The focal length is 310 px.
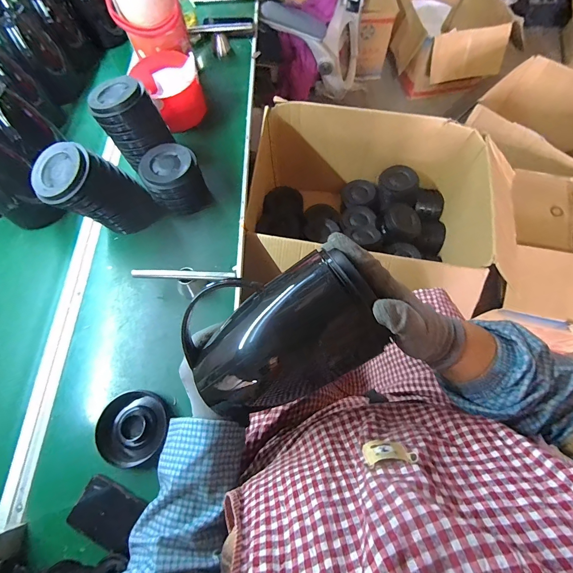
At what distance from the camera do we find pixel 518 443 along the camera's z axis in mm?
267

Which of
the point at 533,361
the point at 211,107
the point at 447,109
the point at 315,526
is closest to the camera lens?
the point at 315,526

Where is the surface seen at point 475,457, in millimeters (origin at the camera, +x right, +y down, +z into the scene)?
(161, 146, 268)

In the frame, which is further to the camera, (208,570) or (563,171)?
(563,171)

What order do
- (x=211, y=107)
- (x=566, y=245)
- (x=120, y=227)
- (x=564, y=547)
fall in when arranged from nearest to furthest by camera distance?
(x=564, y=547) < (x=120, y=227) < (x=211, y=107) < (x=566, y=245)

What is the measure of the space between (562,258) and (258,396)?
43.06 inches

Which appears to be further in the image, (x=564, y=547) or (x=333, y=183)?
(x=333, y=183)

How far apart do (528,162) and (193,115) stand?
145.5 cm

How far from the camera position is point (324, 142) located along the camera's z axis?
103.8 cm

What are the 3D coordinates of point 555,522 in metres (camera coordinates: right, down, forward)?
(0.174, 0.153, 0.203)

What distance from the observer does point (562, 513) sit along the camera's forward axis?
21.0 cm

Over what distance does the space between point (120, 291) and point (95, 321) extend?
76mm

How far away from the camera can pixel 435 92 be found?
5.990ft

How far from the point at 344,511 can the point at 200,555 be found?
17.1 centimetres

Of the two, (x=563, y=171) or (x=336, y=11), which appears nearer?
(x=336, y=11)

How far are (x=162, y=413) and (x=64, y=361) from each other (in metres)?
0.234

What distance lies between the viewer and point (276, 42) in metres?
1.244

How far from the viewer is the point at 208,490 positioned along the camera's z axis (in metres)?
0.334

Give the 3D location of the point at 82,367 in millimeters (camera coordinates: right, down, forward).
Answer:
(-395, 157, 608)

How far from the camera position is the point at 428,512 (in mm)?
203

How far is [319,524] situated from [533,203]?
135.8 centimetres

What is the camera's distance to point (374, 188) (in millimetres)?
1096

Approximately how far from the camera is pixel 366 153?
1.051m
